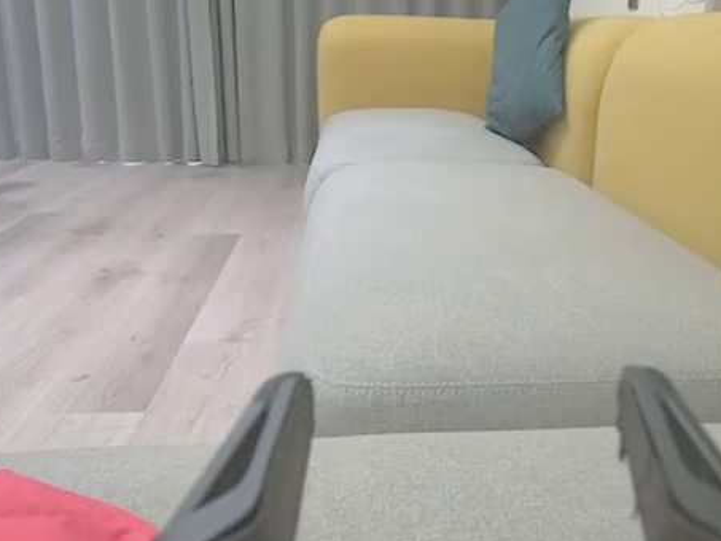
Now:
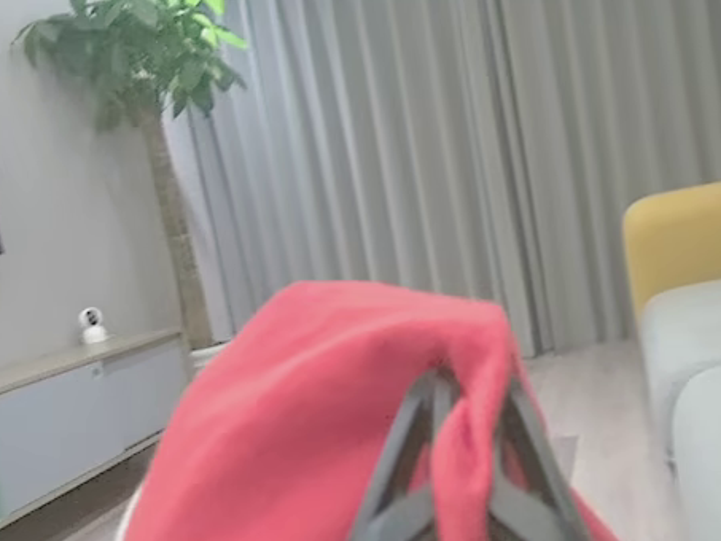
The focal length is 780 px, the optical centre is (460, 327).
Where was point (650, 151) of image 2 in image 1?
out of view
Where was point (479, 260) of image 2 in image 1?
[169, 55]
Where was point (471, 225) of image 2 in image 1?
[163, 11]
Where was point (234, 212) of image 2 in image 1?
out of view
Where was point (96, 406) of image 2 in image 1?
out of view
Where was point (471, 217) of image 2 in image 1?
[164, 2]
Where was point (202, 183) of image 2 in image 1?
out of view
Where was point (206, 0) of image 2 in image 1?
out of view
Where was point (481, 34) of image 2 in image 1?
out of view
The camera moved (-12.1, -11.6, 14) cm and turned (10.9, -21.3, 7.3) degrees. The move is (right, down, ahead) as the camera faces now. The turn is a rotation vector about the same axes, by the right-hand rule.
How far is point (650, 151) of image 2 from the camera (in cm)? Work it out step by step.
Same point in image 1: out of view, so can't triangulate
Depth by eye ~ 353.7 cm
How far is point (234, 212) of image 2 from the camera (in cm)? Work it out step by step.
Same point in image 1: out of view, so can't triangulate
Depth by eye ~ 395.8 cm
